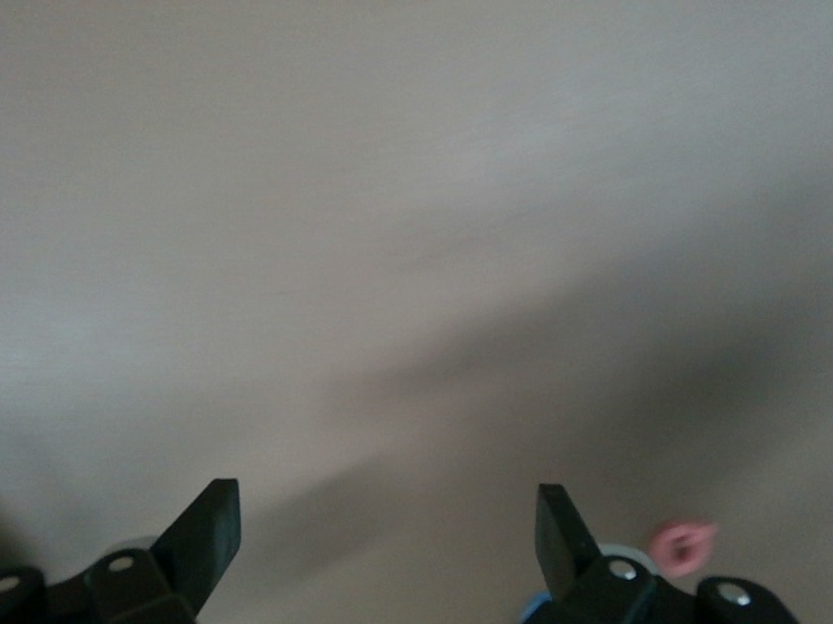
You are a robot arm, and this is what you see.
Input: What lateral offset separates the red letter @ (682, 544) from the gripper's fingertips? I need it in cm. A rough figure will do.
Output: right 17
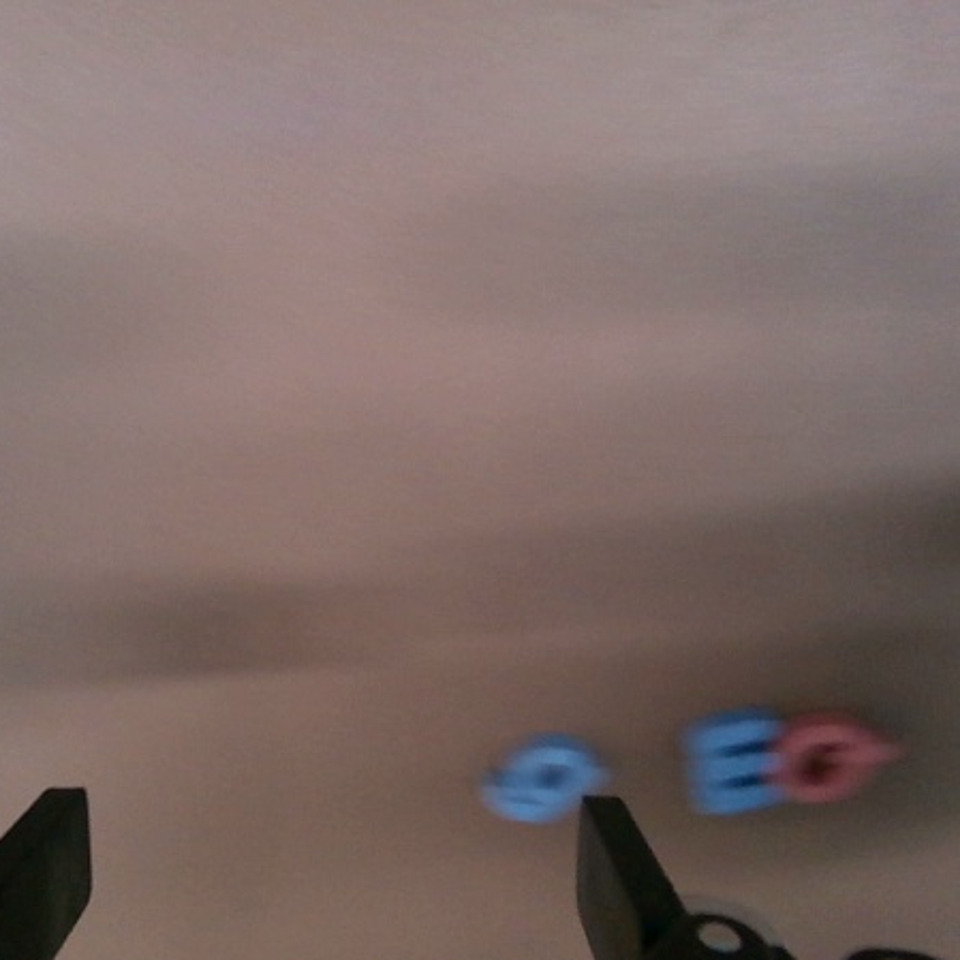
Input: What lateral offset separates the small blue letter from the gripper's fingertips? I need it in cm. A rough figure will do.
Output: right 6
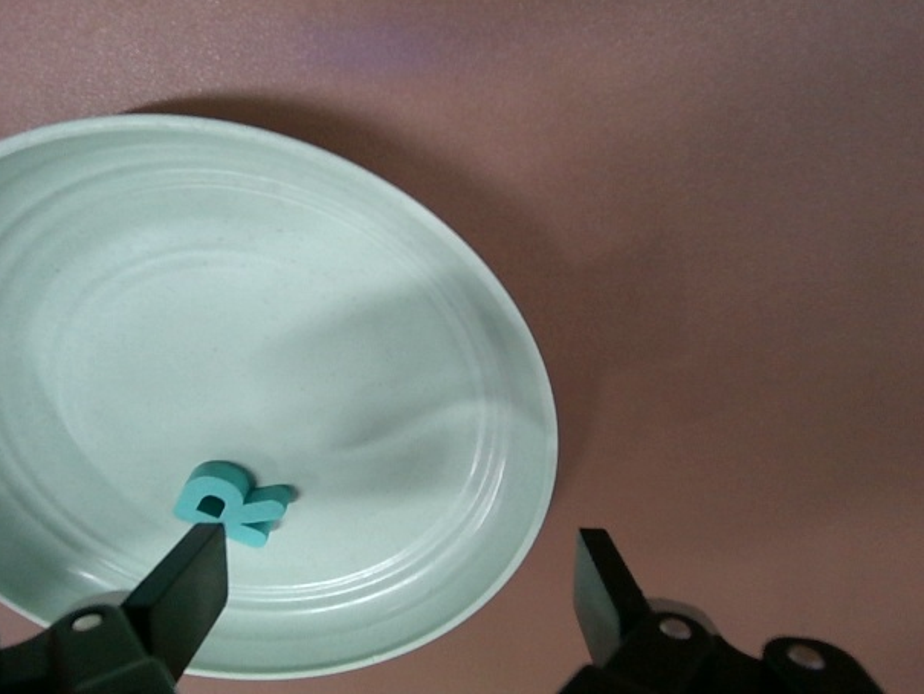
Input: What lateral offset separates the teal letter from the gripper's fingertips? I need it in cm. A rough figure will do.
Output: left 7
